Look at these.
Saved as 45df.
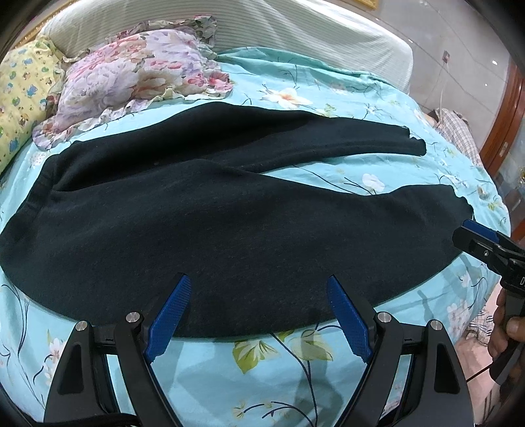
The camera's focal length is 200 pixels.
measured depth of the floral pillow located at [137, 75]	27.3 centimetres
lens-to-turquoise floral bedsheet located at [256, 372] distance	10.5 centimetres
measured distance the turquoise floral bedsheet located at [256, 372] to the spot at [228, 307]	4.9 centimetres
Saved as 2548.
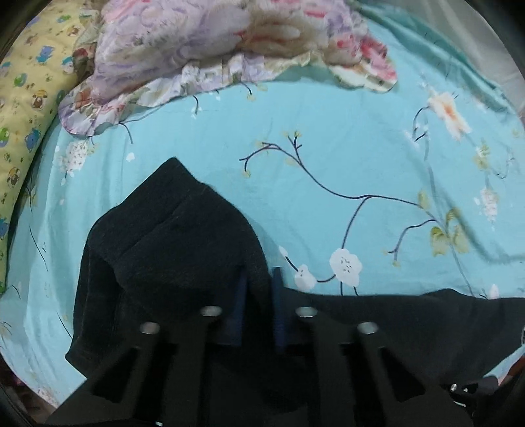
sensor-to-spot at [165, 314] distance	11.8 centimetres
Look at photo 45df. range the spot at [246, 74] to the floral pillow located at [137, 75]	26.0 centimetres
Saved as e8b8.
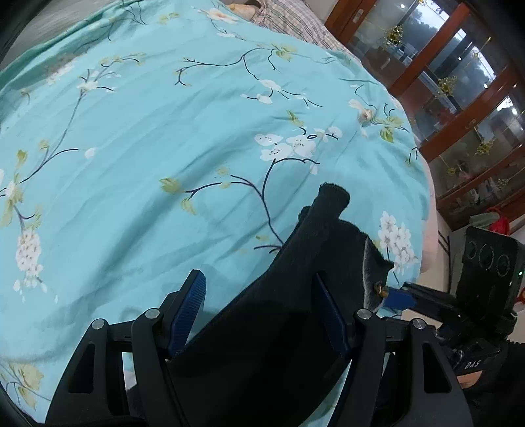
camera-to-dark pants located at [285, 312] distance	11.0 centimetres
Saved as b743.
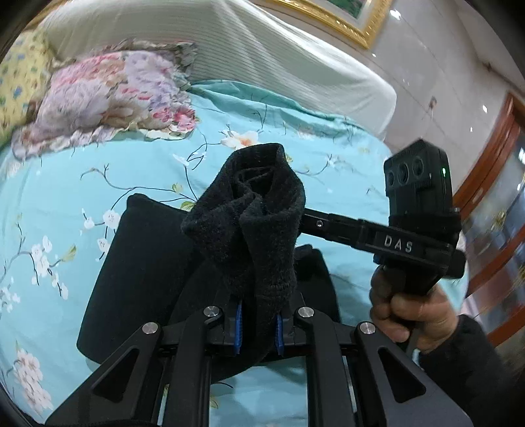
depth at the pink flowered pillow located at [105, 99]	26.6 centimetres
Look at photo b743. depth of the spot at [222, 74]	44.3 centimetres
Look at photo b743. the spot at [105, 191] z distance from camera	23.4 centimetres
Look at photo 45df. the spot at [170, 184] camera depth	17.3 centimetres
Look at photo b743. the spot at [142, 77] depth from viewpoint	30.4 centimetres
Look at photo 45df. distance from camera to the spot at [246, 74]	40.5 centimetres
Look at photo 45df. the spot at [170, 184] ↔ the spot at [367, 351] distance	18.7 centimetres
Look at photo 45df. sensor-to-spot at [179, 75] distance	31.3 centimetres
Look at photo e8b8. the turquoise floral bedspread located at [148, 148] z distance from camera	13.8 centimetres
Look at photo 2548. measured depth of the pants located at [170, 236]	13.3 centimetres
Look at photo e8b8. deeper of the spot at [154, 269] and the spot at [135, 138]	the spot at [135, 138]
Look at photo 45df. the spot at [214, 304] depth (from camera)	12.9 centimetres
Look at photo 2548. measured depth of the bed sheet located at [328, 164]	16.0 centimetres
